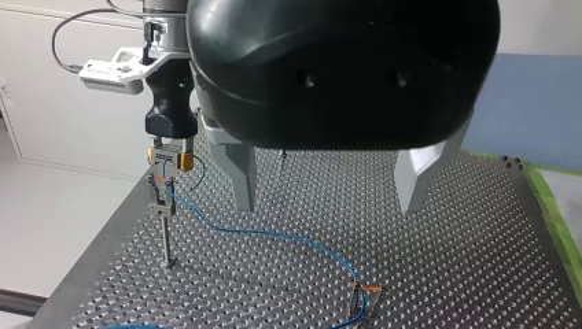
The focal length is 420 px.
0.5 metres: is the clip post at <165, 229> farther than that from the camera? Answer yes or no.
Yes.
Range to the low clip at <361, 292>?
0.64 metres.
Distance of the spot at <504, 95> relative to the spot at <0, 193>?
1.96 metres.
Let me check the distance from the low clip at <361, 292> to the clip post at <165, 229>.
0.31 metres.
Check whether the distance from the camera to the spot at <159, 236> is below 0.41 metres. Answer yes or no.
No.
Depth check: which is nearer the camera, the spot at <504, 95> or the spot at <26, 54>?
The spot at <504, 95>.
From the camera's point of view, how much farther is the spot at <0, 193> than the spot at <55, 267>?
0.27 metres.
